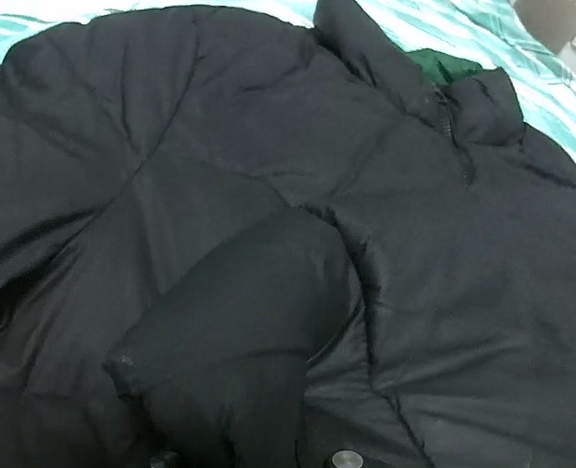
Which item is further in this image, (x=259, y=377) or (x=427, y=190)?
(x=427, y=190)

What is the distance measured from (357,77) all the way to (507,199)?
0.391 ft

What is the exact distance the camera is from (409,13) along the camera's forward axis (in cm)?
54.2

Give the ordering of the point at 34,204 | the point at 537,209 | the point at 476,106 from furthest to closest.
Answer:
the point at 476,106 > the point at 537,209 > the point at 34,204

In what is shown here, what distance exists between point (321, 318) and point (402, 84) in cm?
18.5

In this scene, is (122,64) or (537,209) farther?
(537,209)

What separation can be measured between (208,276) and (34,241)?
0.06 metres

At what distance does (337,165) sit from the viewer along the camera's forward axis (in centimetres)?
17.4

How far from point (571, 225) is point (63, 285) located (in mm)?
307

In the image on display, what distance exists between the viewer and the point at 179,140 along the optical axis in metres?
0.15

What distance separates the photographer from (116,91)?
15.3cm

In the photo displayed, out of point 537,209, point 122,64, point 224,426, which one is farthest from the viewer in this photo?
point 537,209

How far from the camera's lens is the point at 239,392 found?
9.4 cm

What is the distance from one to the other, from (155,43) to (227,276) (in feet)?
0.46

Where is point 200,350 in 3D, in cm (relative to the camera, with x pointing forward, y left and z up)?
(9.8, 2.3, -3.0)

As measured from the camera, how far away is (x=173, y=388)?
0.09 metres

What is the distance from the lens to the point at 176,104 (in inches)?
6.30

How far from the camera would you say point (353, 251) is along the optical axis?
0.15 metres

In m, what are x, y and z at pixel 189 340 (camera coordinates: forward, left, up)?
(0.099, 0.025, -0.028)

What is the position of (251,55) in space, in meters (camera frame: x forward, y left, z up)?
(0.204, 0.018, 0.100)

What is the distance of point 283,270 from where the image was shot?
0.410 feet

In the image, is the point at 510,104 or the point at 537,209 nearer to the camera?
the point at 537,209

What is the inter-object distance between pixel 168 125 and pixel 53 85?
0.188 ft
